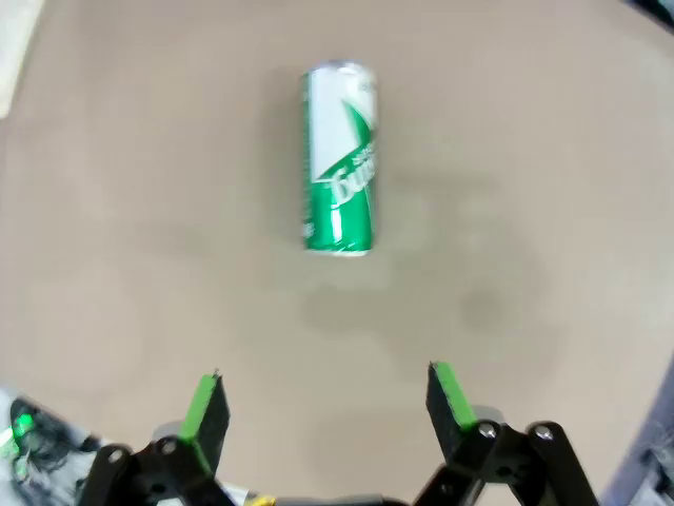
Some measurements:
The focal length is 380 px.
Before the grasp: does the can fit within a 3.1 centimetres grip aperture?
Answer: No.
